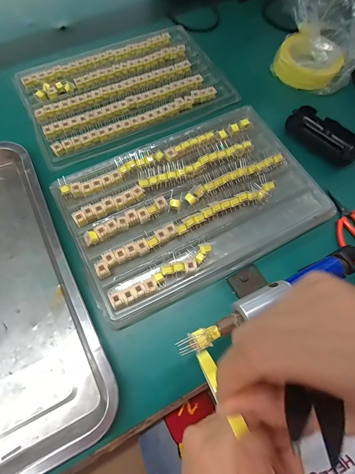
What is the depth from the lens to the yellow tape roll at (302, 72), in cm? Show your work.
Edges: (277, 50), (333, 78)
Real size across the line of sight ≈ 10.9 cm
Apparent size = √((333 − 277)² + (78 − 50)²) = 63 px
Focal length ≈ 270 px
Distance from the camera = focal length × real size ÷ apparent size = 270 × 10.9 ÷ 63 = 46.7 cm
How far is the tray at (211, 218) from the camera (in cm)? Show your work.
Edges: (89, 281), (307, 171)
Real size across the line of sight ≈ 31.8 cm
Apparent size = √((307 − 89)² + (281 − 171)²) = 244 px
Distance from the camera = focal length × real size ÷ apparent size = 270 × 31.8 ÷ 244 = 35.2 cm
